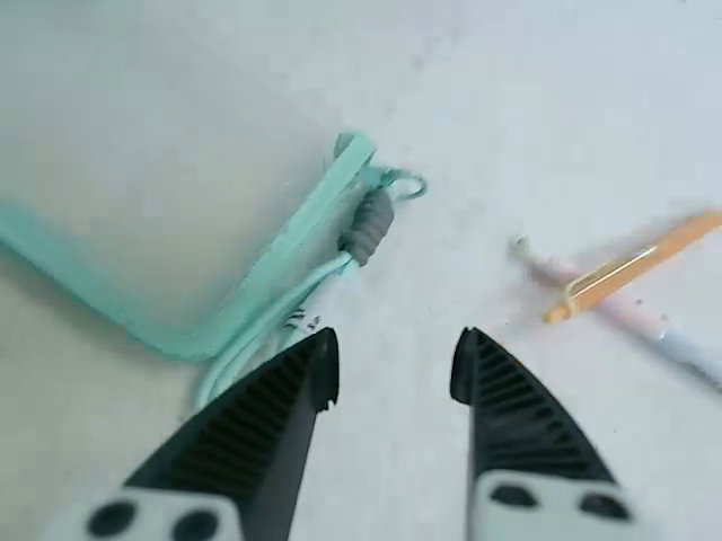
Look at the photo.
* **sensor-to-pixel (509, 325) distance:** 25 cm
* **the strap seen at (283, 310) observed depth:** 22 cm
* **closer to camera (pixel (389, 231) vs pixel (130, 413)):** Pixel (130, 413)
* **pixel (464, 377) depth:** 12 cm
